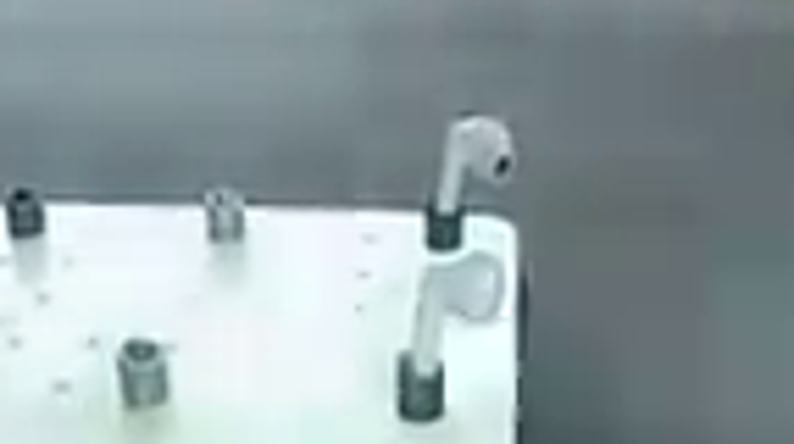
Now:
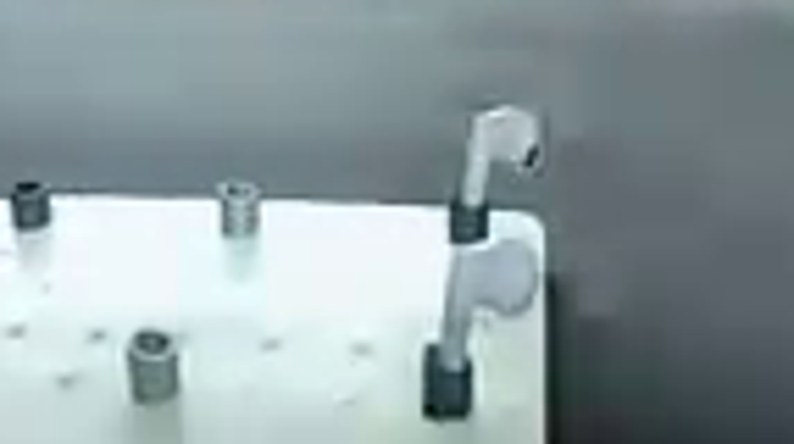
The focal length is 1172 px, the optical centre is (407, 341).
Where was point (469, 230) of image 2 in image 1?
[443, 237]
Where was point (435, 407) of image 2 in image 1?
[409, 412]
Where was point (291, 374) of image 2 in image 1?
[275, 380]
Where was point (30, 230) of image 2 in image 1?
[26, 238]
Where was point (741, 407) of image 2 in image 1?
[701, 409]
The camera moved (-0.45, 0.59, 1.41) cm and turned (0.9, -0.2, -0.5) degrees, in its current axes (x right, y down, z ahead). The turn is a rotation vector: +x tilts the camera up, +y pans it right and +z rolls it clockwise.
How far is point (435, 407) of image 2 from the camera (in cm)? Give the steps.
Match in image 1: (409, 412)
Lens distortion: small
Corrected for the turn = (409, 412) rotated by (-0.9, 0.2, 0.5) degrees = (412, 431)
Parallax in y = 431 - 407 = 24 px
Pixels from centre = 431 - 341 = 90 px
Depth = (focal length * move down - pixels from centre * move ahead) / parallax = (1172 * 0.59 - 90 * 1.41) / 24 = (691.48 - 126.9) / 24 = 564.58 / 24 = 23.5 cm
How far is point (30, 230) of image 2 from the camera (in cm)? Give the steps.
Match in image 1: (26, 238)
Lens distortion: too large to triangulate
Depth ~ 31.0 cm
